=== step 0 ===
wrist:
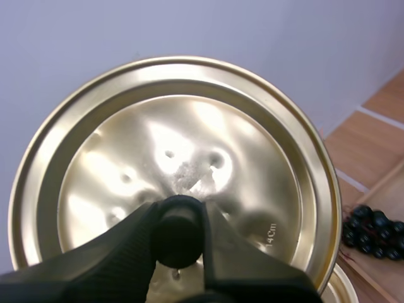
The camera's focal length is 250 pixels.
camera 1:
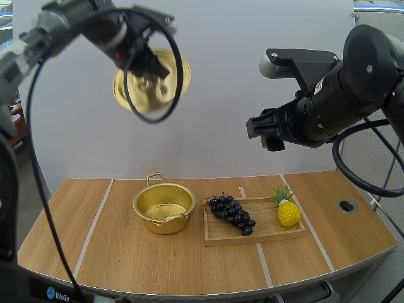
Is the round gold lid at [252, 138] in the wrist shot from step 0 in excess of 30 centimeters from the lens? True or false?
False.
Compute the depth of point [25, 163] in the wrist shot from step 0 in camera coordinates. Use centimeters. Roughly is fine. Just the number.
14
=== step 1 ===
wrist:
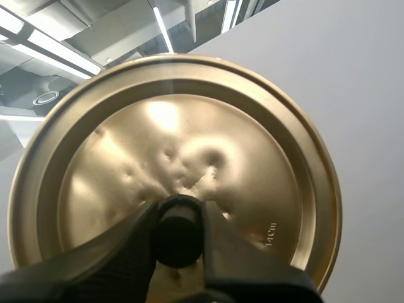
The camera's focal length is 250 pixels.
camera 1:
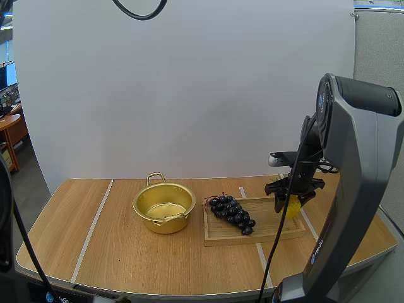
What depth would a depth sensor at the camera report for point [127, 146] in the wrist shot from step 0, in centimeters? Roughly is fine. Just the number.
15
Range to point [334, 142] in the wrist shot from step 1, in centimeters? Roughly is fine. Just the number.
33
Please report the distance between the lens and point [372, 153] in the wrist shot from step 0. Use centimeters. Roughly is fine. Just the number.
50
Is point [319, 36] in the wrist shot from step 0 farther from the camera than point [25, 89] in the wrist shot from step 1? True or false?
False.
